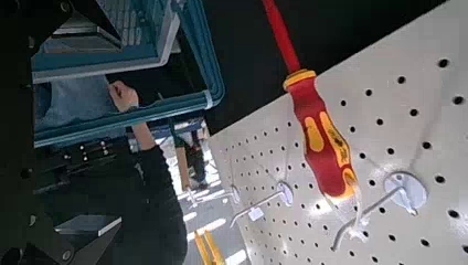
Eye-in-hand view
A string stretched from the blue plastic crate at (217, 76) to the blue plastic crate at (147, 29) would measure 20.3 cm.
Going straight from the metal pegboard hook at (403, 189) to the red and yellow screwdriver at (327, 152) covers 10.4 cm.
